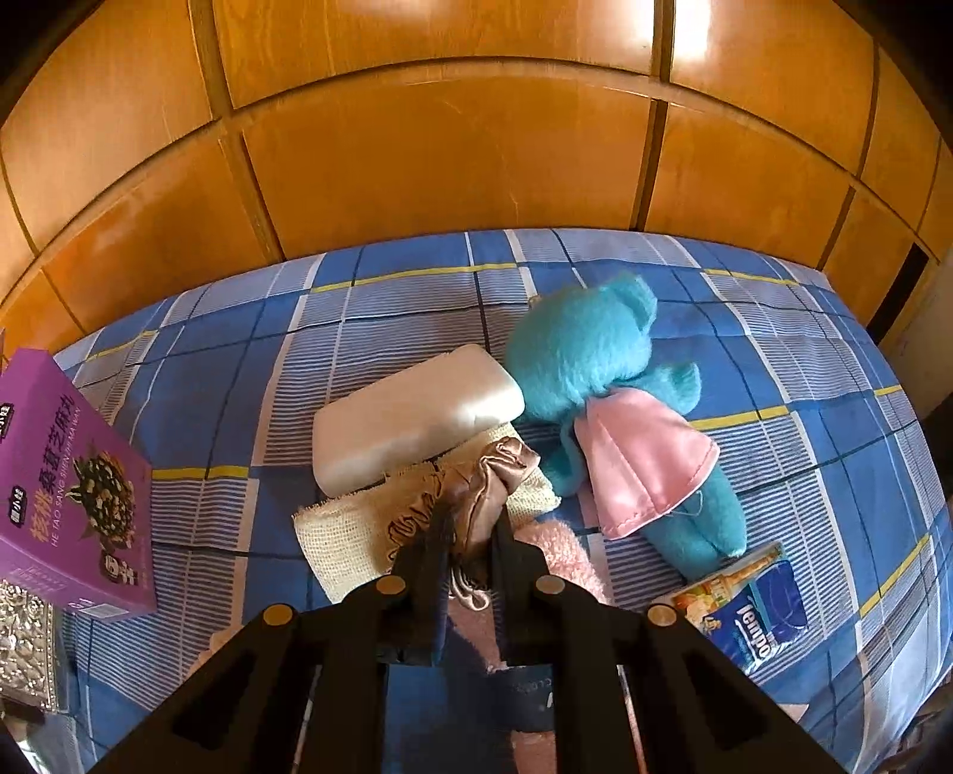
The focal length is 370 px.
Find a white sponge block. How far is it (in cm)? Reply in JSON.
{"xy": [424, 409], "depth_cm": 15.6}
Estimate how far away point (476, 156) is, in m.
0.262
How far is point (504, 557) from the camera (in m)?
0.089
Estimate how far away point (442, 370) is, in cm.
17.7
